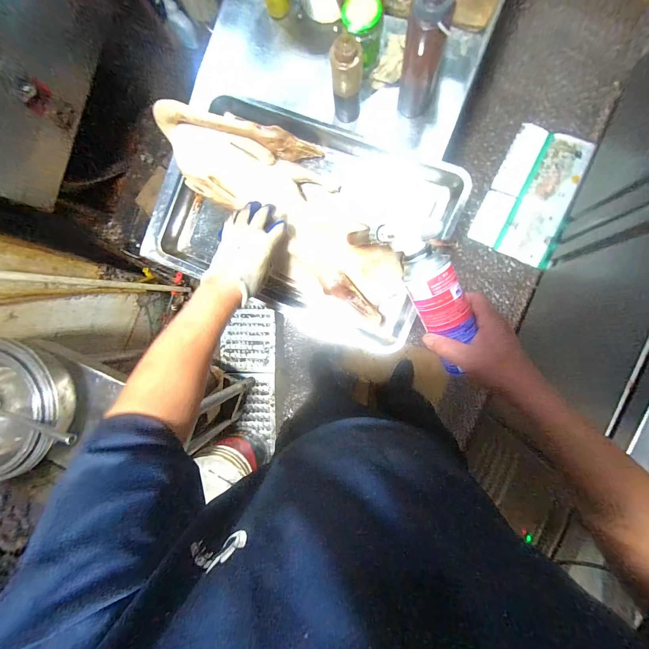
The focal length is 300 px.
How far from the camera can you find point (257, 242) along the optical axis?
47.6cm

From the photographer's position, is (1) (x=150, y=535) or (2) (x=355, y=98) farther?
(2) (x=355, y=98)

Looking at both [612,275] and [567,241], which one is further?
[567,241]

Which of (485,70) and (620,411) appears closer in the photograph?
(620,411)

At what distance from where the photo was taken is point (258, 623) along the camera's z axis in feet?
0.583

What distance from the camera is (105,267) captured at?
1.169 m

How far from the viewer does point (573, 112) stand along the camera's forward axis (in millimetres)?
1324

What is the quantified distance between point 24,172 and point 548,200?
2177 mm

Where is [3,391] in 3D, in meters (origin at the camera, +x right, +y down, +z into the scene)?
(-0.907, 0.189, 0.839)

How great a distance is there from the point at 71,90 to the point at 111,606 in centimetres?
173.1

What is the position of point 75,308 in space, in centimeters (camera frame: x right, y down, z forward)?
(-93.9, -6.0, 111.8)

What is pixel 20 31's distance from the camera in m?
0.993

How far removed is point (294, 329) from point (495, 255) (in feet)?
3.223

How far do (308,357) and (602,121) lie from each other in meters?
1.631

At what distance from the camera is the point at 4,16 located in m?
0.947

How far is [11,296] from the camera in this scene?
887 mm

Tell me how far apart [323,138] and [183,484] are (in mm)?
686

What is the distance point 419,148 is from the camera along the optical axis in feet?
2.116

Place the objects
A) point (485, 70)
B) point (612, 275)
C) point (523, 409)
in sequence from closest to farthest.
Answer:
point (523, 409) → point (612, 275) → point (485, 70)

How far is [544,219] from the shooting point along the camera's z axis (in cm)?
131.1

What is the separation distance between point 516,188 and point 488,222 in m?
0.180

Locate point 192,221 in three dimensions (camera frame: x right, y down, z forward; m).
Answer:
(-0.316, -0.246, 0.710)

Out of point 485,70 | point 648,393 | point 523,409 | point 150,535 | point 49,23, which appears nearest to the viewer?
point 150,535
